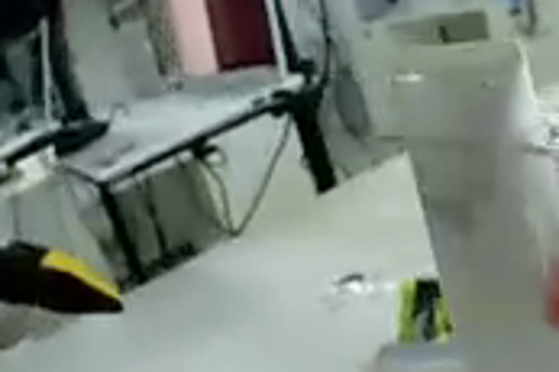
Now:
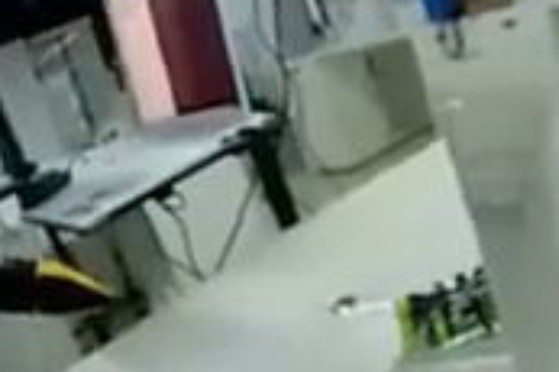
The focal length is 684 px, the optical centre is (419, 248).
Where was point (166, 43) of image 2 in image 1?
[211, 0]
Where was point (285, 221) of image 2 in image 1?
[323, 184]
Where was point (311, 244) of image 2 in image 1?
[335, 211]
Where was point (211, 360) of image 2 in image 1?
[211, 327]
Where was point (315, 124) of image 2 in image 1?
[382, 90]
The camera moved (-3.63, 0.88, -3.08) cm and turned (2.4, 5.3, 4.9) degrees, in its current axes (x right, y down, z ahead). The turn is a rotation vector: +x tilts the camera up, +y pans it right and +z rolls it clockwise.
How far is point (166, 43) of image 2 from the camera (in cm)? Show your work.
In image 1: (211, 0)
Lens distortion: too large to triangulate
Estimated depth ≈ 84.9 cm
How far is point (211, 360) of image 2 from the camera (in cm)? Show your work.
In image 1: (211, 327)
Lens distortion: too large to triangulate
Estimated depth ≈ 53.3 cm
